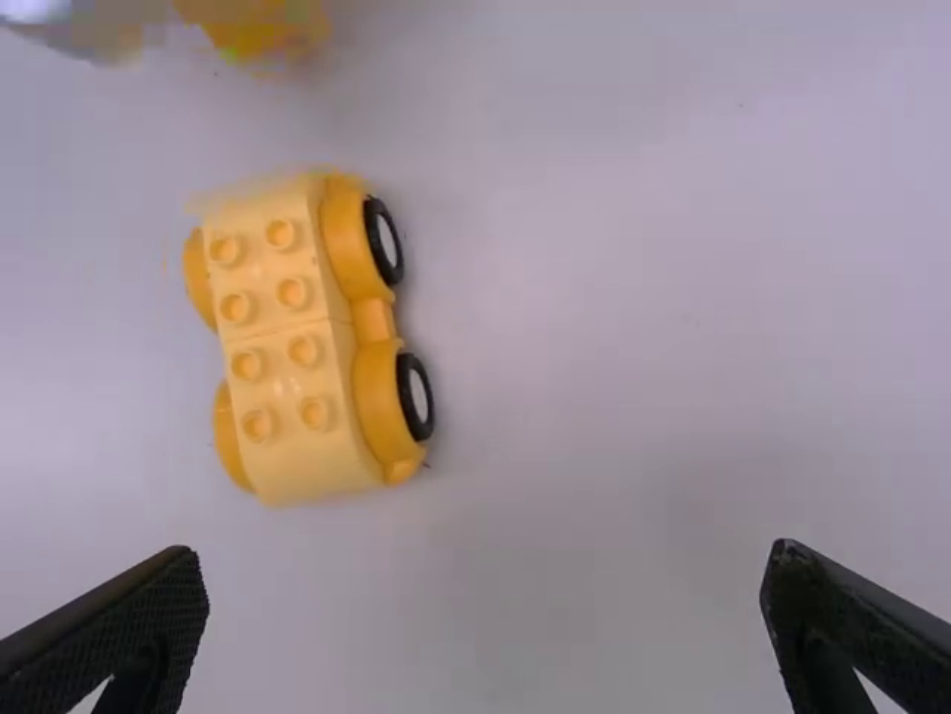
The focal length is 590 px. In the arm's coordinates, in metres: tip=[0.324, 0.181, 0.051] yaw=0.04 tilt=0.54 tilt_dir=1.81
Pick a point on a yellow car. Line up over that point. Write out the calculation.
Yellow car: at (324, 412)
Spot straight below the gripper: (516, 495)
Gap right in the image ≈ -0.045 m
Gap up in the image ≈ 0.027 m
Image right, in the arm's axes = (cos(yaw), sin(yaw)) = (cos(0.04), sin(0.04)) = (0.999, 0.040)
Image up, in the arm's axes = (-sin(yaw), cos(yaw)) = (-0.040, 0.999)
Move = gap right × image right + gap up × image up = -0.045 × (0.999, 0.040) + 0.027 × (-0.040, 0.999) = (-0.046, 0.025) m
Goal = tip + move = (0.324, 0.181) + (-0.046, 0.025) = (0.278, 0.206) m
Distance to move = √((-0.046)² + 0.025²) = 0.052 m
Lined up before the move (within 0.02 m)? 0.052 ≥ 0.02, so no
